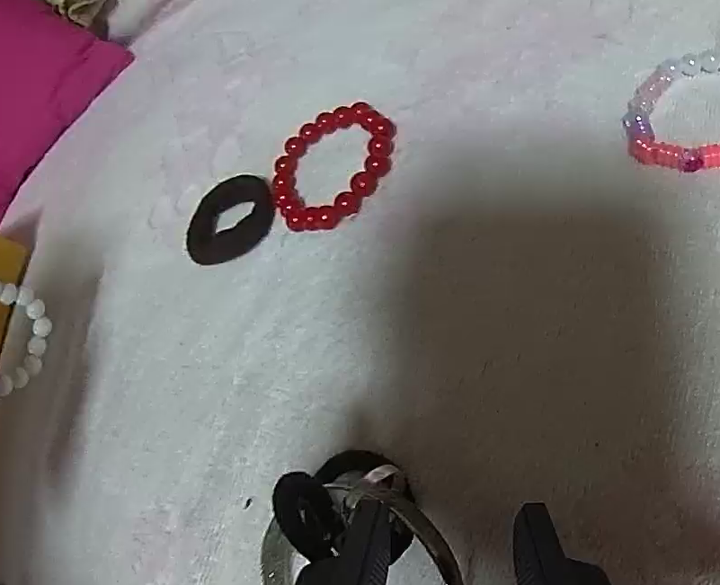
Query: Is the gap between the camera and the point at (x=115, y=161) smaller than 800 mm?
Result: yep
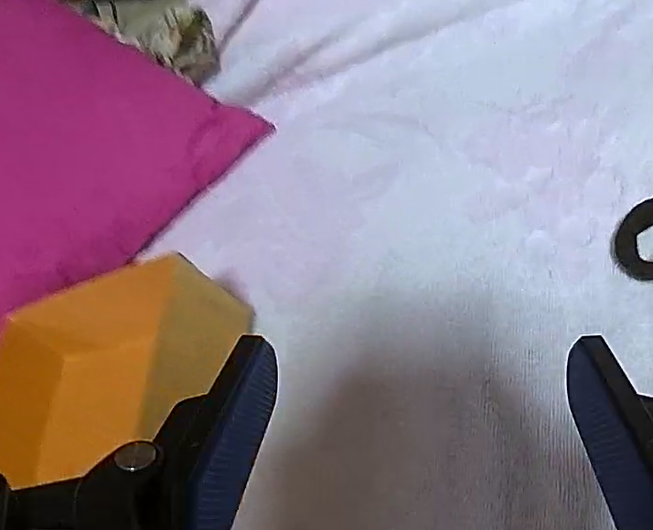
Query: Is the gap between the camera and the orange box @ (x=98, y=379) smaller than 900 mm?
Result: yep
